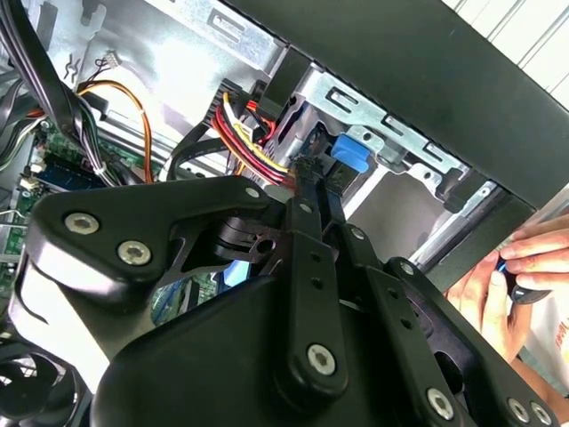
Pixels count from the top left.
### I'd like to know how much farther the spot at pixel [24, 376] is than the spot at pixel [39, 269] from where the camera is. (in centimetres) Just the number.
25.8

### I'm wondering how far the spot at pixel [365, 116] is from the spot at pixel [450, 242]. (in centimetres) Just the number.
7.8

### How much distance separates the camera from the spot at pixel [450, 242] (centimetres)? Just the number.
16.7

